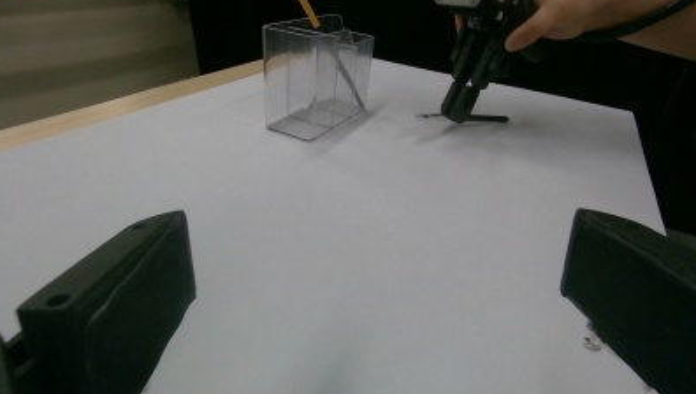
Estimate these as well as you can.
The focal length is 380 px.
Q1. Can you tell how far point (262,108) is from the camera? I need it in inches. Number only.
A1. 17.7

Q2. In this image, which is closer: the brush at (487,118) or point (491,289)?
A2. point (491,289)

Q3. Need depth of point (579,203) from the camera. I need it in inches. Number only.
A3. 13.1

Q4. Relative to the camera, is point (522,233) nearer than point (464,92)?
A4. Yes.

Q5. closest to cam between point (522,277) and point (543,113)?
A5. point (522,277)

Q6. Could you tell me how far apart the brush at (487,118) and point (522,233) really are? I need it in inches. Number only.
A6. 9.1

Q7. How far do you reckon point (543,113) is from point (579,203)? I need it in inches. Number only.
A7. 9.0

